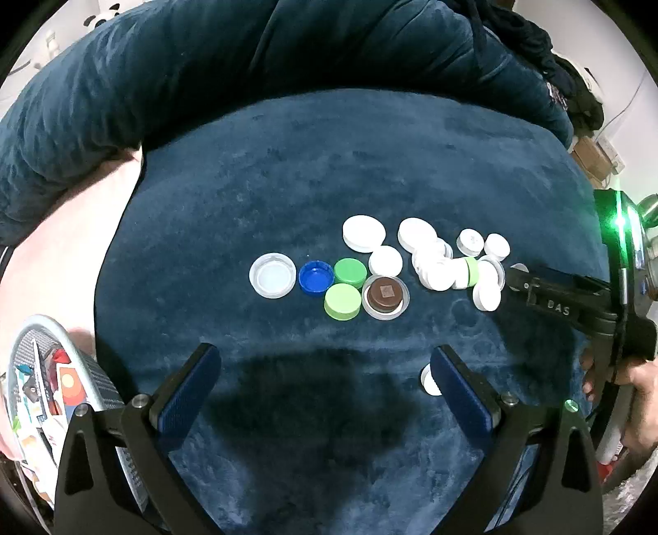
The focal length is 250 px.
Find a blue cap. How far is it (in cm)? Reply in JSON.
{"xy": [316, 279], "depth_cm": 21.3}
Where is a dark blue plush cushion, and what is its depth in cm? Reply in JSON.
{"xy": [329, 165], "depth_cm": 29.7}
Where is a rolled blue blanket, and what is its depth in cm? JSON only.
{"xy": [206, 74], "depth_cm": 25.6}
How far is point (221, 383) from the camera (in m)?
0.185
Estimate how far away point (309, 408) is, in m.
0.182
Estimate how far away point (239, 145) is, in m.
0.318
